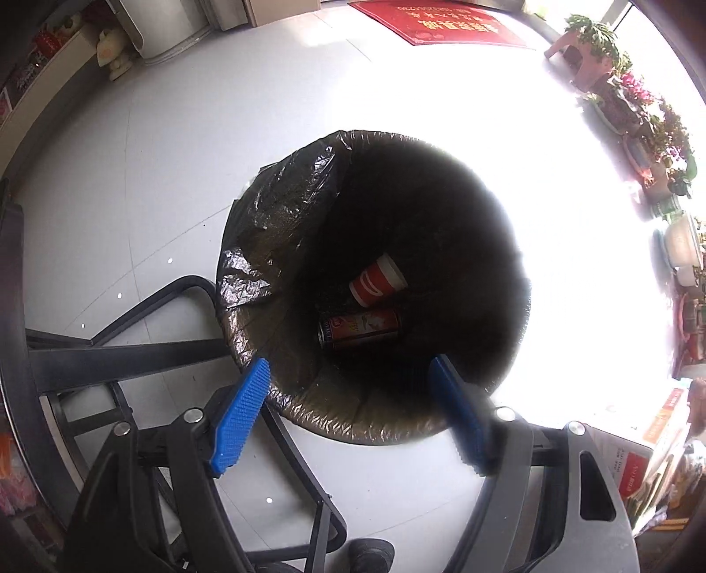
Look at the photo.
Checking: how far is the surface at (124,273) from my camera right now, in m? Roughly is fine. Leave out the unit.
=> 0.50
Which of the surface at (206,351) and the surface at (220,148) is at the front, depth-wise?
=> surface at (206,351)
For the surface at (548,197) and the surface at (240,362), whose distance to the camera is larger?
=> surface at (548,197)
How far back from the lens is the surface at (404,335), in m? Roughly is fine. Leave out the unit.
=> 0.42
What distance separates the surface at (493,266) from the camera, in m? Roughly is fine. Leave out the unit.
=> 0.24
